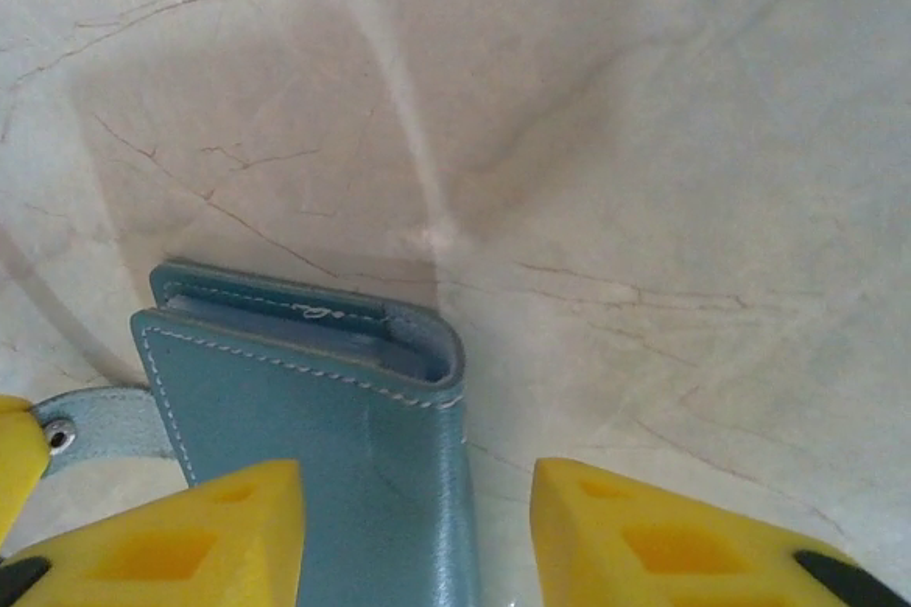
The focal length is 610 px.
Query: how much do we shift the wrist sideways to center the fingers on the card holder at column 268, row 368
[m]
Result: Left 0.025 metres.
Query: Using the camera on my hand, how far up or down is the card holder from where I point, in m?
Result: Up 0.010 metres.
